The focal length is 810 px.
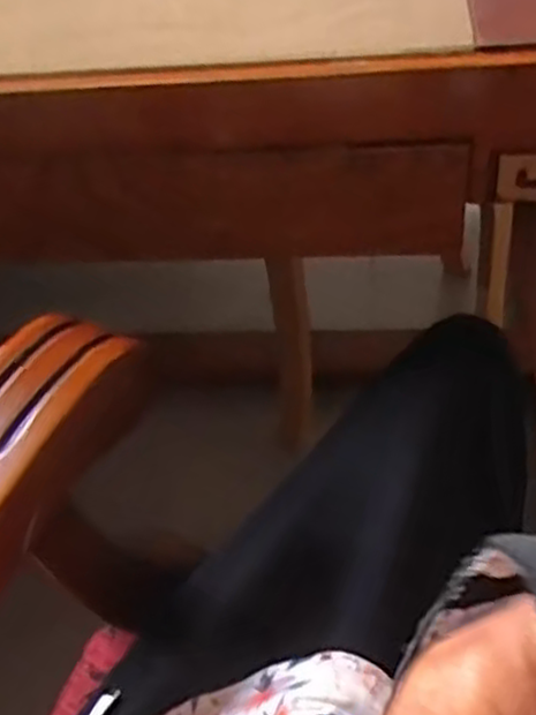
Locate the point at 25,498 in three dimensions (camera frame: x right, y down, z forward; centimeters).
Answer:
(-9.9, 5.7, 34.5)

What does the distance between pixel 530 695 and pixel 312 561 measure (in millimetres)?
283

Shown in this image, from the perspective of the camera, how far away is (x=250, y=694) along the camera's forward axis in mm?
364

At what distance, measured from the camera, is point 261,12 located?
0.44 meters

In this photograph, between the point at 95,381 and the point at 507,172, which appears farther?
the point at 507,172

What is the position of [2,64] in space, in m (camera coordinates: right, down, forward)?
(-0.138, -0.152, 0.410)

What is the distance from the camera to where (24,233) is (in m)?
0.51

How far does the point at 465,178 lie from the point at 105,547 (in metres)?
0.28

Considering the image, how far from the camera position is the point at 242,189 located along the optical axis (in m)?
0.46

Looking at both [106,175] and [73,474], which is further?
[106,175]

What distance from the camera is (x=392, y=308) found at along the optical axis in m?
1.21

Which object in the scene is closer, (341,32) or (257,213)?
(341,32)

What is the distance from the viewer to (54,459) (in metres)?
0.35

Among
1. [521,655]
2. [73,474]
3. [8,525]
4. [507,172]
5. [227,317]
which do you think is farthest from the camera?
[227,317]

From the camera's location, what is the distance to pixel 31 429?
0.35m

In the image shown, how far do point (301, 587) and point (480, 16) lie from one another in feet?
1.03

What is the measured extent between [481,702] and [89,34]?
14.56 inches

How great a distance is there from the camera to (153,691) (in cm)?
41.9

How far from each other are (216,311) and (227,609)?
2.590ft

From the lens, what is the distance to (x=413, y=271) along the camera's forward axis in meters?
1.22

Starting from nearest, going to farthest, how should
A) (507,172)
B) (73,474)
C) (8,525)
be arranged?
(8,525) < (73,474) < (507,172)

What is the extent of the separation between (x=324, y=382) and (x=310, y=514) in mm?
537

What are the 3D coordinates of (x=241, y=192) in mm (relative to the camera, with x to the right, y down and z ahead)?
(-15, -95, 457)
